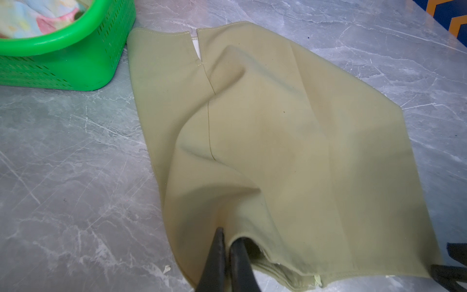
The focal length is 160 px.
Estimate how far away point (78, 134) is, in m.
0.217
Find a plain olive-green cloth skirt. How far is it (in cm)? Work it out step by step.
Location: (279, 148)
Endpoints: (152, 166), (408, 138)
Size in pixels = √((408 - 152)² + (166 - 138)²) = 258 px
True size ≈ 37.0 cm
Distance from the camera = focal length × true size / size in pixels = 160 × 37.0 / 258 = 22.9 cm
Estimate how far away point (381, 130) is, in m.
0.246
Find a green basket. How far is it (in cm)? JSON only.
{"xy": [70, 59], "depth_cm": 18.2}
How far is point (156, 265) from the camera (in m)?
0.169
